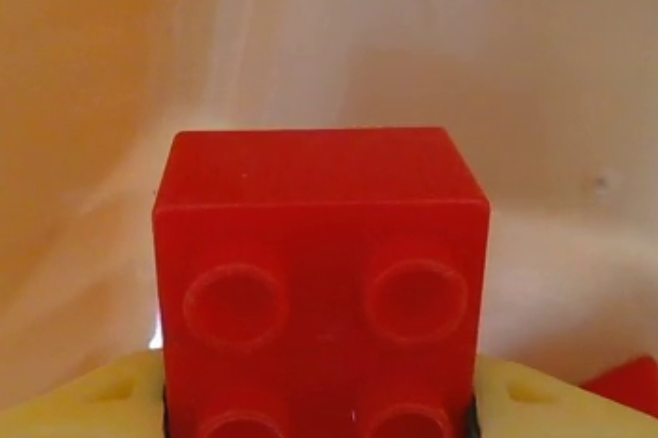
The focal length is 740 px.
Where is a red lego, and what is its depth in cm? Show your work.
Location: (323, 251)
Endpoints: (165, 350), (473, 350)
Size in pixels = 473 − 165 = 308 px
Physical size ≈ 3.0 cm
Distance from the camera = focal length × physical size / size in pixels = 740 × 3.0 / 308 = 7.2 cm
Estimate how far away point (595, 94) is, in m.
0.106
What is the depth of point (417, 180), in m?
0.071
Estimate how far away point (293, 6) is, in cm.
11.3
